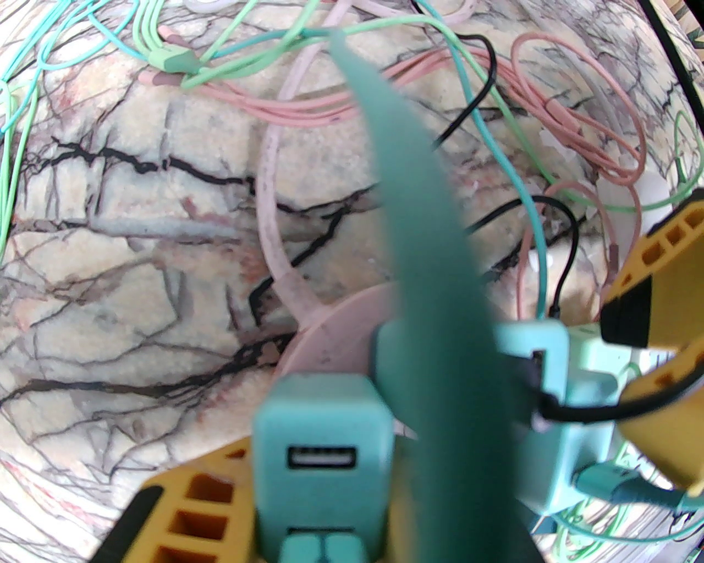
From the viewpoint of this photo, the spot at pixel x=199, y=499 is 6.0 cm away.
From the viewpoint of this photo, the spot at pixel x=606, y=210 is 15.2 cm away.
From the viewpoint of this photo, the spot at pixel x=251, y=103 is 14.3 cm away.
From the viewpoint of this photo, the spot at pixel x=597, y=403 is 6.9 cm away.
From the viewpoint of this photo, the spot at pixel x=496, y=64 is 14.3 cm away.
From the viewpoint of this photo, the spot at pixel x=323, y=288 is 14.3 cm away.
